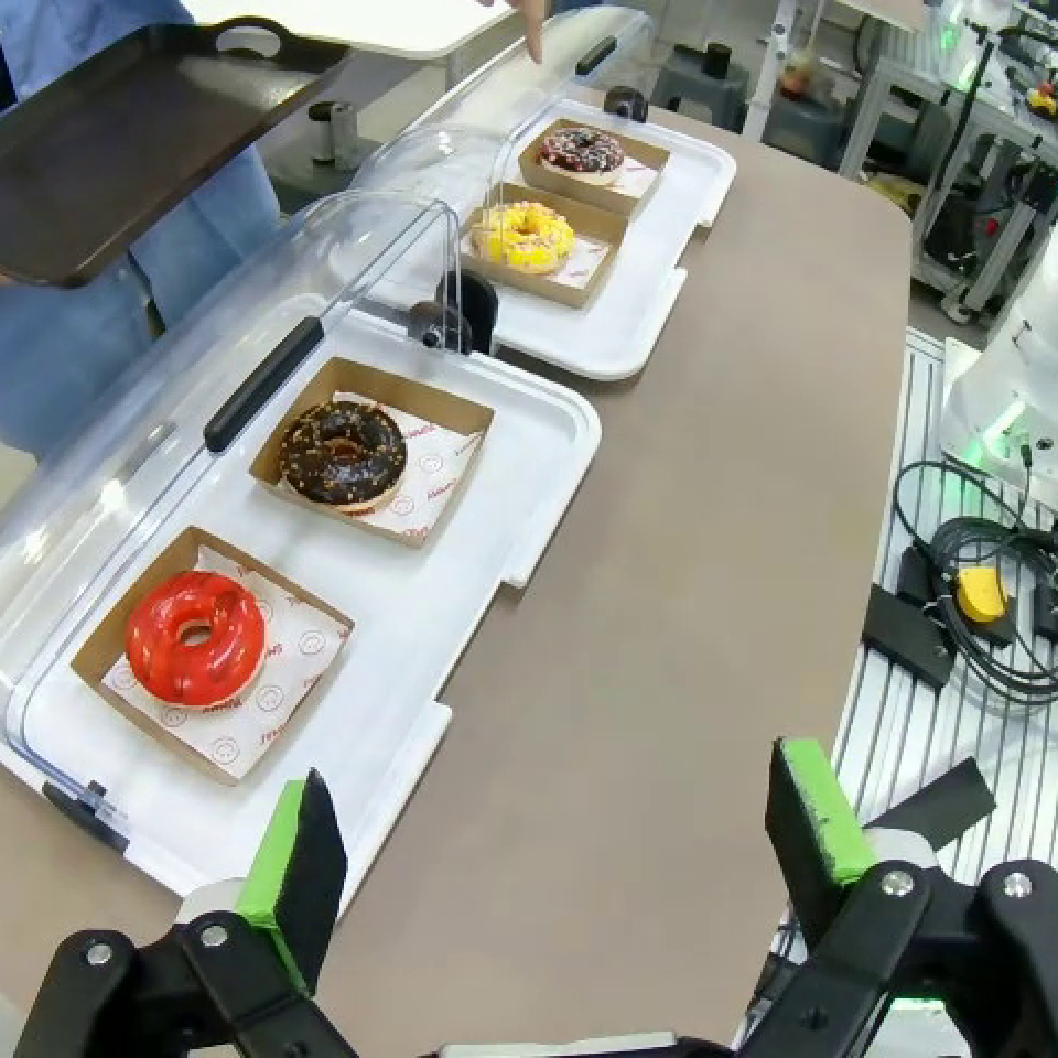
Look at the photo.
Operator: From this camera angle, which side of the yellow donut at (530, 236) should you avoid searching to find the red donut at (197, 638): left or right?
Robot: right
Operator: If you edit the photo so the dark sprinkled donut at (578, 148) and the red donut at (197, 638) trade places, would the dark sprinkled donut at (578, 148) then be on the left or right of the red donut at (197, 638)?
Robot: left
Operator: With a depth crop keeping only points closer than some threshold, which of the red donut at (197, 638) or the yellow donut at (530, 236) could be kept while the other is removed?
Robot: the red donut
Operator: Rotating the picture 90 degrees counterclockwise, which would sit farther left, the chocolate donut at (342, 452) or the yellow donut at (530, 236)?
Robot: the yellow donut
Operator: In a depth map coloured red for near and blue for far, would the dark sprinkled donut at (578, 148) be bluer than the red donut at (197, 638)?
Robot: yes
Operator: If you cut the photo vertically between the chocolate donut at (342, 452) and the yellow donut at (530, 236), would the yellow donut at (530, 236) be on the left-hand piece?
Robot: no
